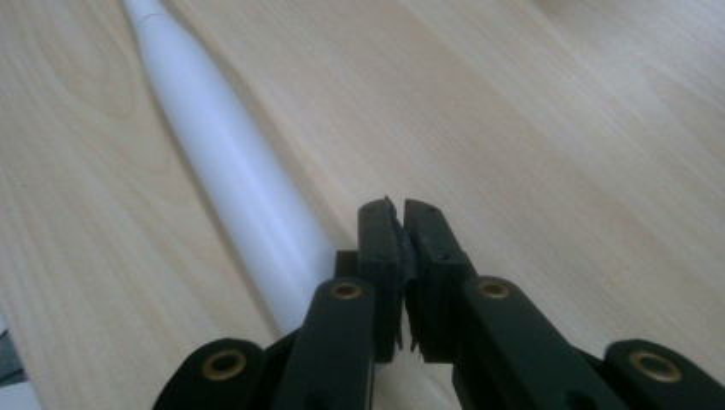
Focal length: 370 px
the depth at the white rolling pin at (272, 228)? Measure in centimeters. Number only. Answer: 11.9
